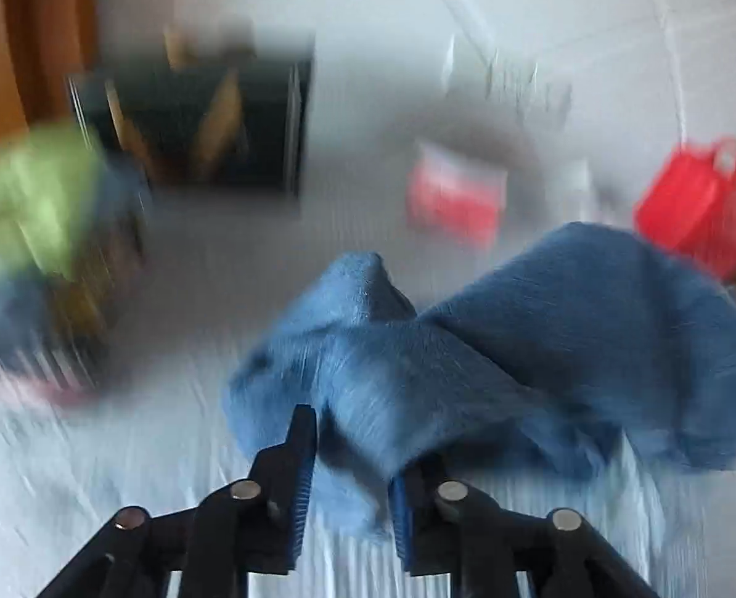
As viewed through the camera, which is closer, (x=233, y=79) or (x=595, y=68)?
(x=233, y=79)

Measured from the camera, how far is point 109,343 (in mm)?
301

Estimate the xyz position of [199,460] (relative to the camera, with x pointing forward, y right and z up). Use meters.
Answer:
(0.258, -0.131, -0.126)

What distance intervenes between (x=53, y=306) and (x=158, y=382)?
0.397 feet

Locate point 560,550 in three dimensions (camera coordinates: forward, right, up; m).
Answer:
(0.057, 0.040, -0.049)

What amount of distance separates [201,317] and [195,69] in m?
0.250

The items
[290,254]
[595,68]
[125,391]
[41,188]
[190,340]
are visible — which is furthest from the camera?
[595,68]

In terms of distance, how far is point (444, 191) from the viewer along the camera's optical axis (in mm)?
446

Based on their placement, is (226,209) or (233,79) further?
(226,209)

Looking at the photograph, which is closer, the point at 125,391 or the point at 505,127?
the point at 125,391

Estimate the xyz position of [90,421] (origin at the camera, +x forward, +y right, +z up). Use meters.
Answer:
(0.252, -0.239, -0.103)

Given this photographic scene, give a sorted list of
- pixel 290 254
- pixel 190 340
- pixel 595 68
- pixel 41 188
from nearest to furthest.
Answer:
1. pixel 41 188
2. pixel 190 340
3. pixel 290 254
4. pixel 595 68

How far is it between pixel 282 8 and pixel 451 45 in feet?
0.960

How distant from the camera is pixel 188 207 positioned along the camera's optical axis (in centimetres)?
42.9

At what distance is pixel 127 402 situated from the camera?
27.2cm

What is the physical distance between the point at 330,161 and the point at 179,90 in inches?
10.46

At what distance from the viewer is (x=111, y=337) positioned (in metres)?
0.305

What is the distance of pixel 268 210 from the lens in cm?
44.9

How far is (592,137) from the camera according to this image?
0.680 m

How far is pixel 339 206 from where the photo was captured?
1.557 ft

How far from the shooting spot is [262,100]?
1.096 ft

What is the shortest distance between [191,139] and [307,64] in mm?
146

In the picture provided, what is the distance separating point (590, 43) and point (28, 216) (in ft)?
2.818
